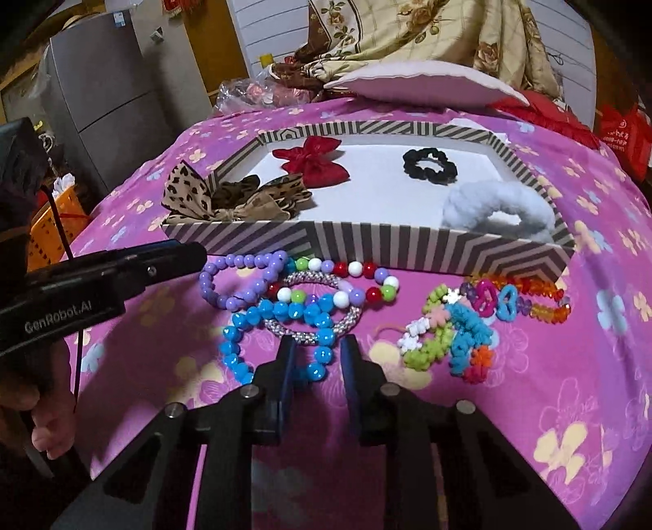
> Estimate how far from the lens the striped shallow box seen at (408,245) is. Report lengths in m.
I'd estimate 0.135 meters.
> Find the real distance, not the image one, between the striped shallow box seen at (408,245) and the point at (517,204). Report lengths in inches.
Straight line: 3.0 inches.
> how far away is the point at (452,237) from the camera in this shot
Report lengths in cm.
The point at (452,237) sits about 12.0 centimeters away.
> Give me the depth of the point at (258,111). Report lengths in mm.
The camera is 708 millimeters from the point at (258,111).
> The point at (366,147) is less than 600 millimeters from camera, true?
yes
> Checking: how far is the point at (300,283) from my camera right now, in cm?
16.6 centimeters from the camera.
